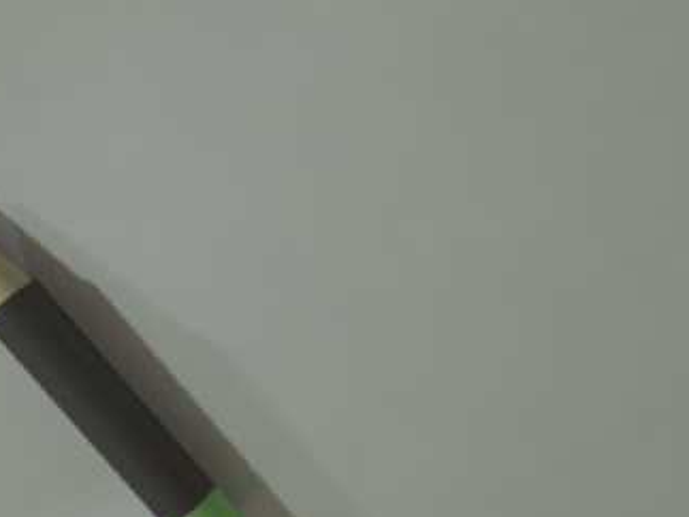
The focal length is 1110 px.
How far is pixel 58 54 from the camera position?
0.994 feet

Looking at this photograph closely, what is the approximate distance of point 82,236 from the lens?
1.040 feet

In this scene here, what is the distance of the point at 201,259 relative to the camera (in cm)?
31.1

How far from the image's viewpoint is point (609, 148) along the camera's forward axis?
279mm

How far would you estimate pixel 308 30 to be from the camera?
0.287m
